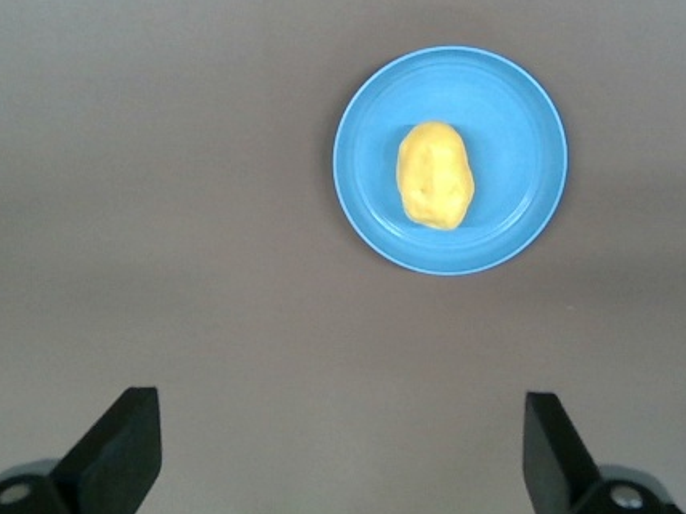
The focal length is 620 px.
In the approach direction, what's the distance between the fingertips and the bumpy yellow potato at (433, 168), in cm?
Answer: Around 33.9 centimetres forward.
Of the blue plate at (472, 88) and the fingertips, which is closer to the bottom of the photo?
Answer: The fingertips are nearer the bottom of the photo than the blue plate at (472, 88).
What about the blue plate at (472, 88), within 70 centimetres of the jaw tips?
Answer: Yes
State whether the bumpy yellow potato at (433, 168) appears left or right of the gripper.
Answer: Right!
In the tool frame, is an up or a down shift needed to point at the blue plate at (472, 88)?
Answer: Shift up.
